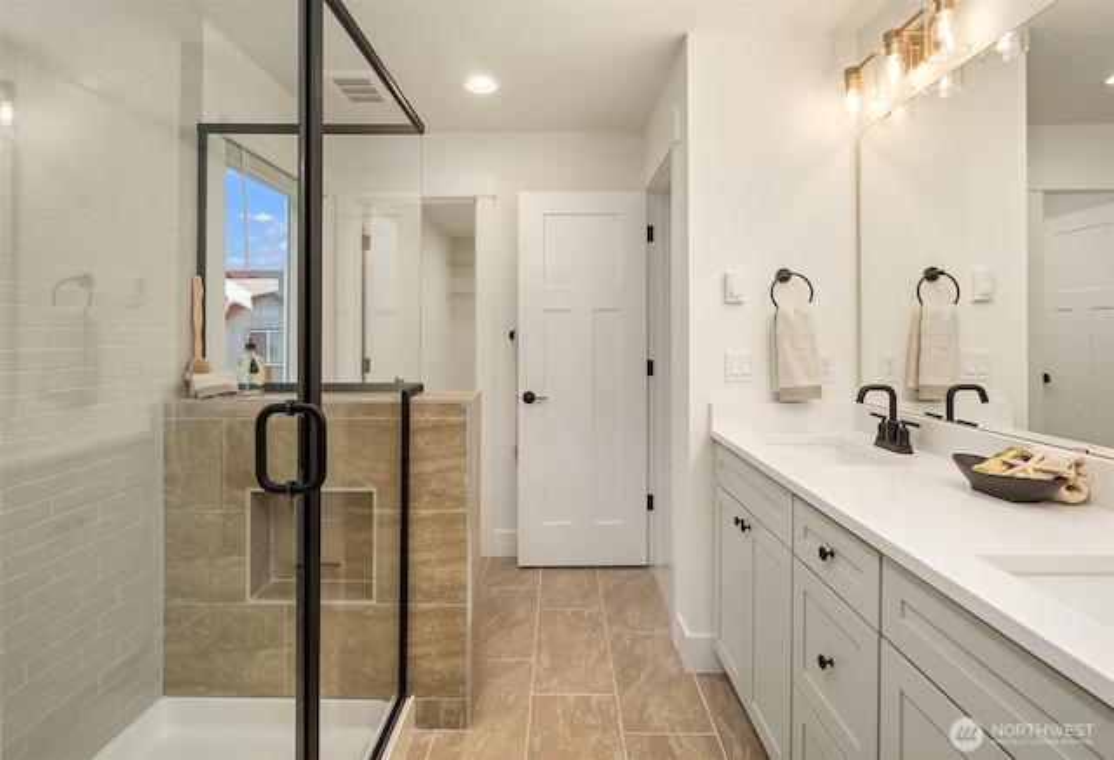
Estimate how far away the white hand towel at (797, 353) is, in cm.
208.8
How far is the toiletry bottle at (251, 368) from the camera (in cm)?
119.5
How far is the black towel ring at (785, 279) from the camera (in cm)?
213.9
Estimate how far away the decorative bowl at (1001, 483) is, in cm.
122.5
